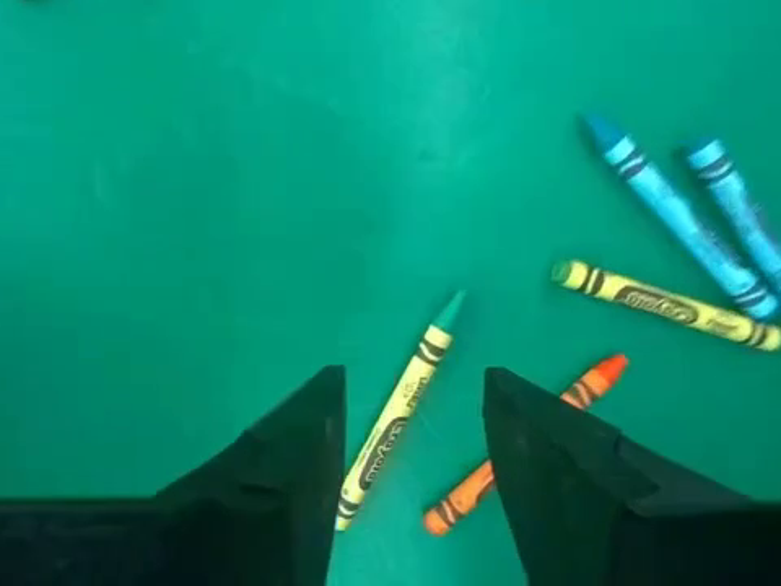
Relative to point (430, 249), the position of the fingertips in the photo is lower.
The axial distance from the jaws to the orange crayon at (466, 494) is 5 cm.
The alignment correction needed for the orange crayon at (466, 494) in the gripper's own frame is 2 cm to the right and 7 cm down.
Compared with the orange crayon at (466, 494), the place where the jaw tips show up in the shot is higher.
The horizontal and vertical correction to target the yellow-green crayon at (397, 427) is 0 cm to the left and 4 cm down.
